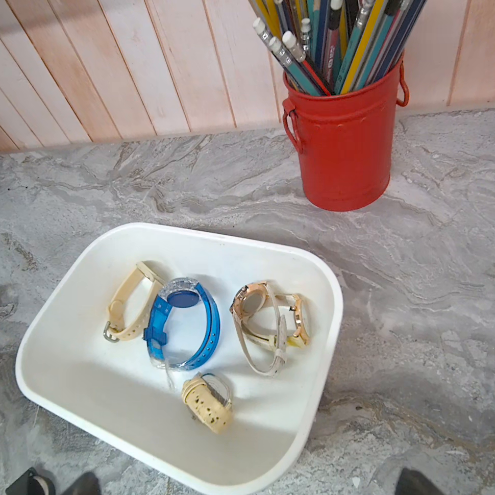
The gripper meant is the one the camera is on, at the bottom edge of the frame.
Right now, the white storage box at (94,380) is 26.9 centimeters from the gripper tips.
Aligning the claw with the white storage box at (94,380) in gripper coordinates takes 14.9 centimeters left and 11.9 centimeters down.
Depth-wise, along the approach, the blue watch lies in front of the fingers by 22.2 centimeters.
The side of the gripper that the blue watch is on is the left.
